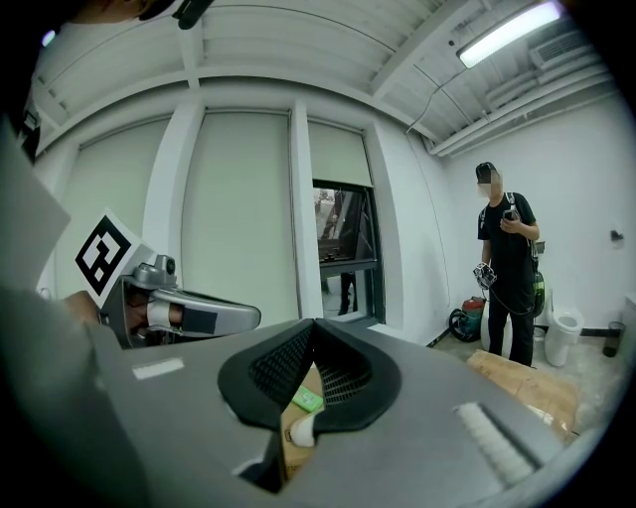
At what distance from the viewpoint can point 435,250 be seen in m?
1.44

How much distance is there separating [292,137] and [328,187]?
0.54 m

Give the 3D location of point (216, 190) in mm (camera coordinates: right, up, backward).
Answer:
(-715, 426, -905)

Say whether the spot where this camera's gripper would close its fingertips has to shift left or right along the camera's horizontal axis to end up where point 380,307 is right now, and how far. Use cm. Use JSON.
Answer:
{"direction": "right", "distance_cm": 64.9}

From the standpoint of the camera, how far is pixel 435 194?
1.56m

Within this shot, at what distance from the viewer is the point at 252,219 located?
3.243ft

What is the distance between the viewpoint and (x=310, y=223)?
3.116ft

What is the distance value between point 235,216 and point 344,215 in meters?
1.01

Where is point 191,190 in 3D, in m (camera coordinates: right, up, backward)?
(-0.890, 0.418, -0.838)

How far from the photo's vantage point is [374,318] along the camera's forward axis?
1.46 m

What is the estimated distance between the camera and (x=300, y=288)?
1.01m

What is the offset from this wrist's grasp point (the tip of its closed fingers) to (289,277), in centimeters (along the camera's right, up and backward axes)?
(-19.1, -14.1, -94.2)

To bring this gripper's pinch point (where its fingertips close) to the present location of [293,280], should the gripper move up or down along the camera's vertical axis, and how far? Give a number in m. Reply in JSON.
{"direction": "down", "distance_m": 0.164}

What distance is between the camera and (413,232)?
131.1cm

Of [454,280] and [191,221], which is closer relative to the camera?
[191,221]

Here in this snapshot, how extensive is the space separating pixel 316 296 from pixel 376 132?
1.71 metres

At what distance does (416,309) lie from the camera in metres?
1.26

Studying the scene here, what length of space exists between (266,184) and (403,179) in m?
1.33

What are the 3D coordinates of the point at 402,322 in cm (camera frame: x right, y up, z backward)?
(77.4, -66.2, -118.1)

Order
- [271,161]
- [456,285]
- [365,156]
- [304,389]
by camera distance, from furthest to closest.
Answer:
[456,285] > [365,156] > [271,161] > [304,389]

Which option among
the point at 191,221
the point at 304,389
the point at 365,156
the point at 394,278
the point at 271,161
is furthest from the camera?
the point at 365,156

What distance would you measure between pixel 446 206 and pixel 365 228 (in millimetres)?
1324

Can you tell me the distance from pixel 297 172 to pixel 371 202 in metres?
0.85

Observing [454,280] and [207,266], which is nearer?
[207,266]

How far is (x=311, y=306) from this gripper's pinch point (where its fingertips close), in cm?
85.4

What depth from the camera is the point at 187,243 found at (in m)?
0.81

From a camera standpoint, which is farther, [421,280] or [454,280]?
[454,280]
